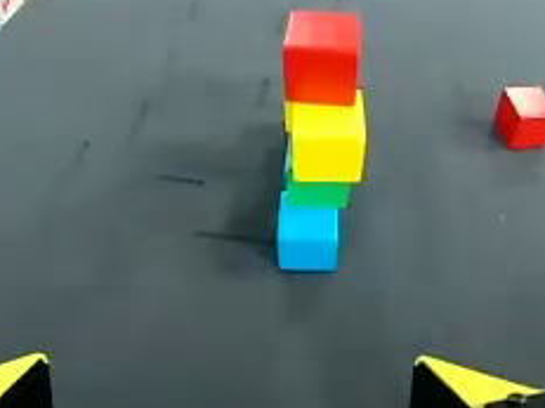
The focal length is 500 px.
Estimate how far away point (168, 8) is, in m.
0.451
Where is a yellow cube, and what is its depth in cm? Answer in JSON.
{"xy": [329, 135], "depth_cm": 20.2}
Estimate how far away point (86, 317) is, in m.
0.258
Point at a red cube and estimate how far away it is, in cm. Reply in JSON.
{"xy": [324, 41], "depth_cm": 19.3}
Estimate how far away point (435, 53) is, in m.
0.363
